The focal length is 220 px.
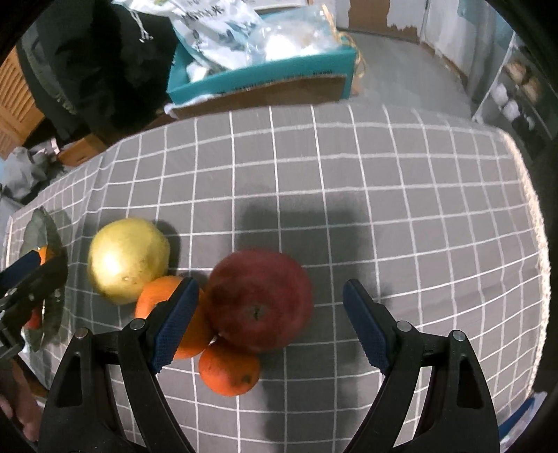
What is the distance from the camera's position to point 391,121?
175mm

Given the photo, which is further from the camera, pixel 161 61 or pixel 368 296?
pixel 161 61

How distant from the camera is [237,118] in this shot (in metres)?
0.196

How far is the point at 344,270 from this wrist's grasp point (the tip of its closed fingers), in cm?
6.9

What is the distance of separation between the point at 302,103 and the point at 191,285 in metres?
0.395

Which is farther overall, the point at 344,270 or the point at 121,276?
the point at 344,270

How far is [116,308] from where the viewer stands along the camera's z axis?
0.164 meters

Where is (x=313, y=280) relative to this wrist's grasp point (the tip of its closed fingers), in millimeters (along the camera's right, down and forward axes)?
(34, 8, 37)

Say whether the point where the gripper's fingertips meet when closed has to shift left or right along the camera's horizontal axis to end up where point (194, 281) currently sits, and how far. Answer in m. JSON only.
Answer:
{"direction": "left", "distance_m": 0.040}

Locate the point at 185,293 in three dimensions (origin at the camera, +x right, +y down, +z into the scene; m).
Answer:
(-0.040, 0.033, 0.093)

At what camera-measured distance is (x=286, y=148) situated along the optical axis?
192 millimetres

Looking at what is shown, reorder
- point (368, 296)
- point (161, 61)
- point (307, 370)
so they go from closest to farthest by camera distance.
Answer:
point (368, 296), point (307, 370), point (161, 61)

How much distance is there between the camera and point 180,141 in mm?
207

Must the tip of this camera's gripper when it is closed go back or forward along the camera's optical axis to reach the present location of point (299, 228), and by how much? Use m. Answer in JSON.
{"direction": "forward", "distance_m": 0.050}

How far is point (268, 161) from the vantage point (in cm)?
19.4

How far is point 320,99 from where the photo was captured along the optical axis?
14.48 inches

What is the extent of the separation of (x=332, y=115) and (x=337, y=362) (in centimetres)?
22.0

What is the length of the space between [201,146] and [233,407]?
251 mm

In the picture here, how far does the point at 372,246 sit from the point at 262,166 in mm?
121

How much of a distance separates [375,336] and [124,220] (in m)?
0.180

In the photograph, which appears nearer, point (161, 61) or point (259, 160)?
point (259, 160)

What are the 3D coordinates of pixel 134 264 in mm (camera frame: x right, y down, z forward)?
(-97, 28, 130)

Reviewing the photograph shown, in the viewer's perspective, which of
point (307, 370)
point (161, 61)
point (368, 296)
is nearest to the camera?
point (368, 296)

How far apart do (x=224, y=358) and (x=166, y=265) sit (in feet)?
0.290

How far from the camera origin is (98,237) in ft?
0.417

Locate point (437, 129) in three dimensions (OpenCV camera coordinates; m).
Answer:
(0.180, -0.104, 0.162)

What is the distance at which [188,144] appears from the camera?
20.6 centimetres
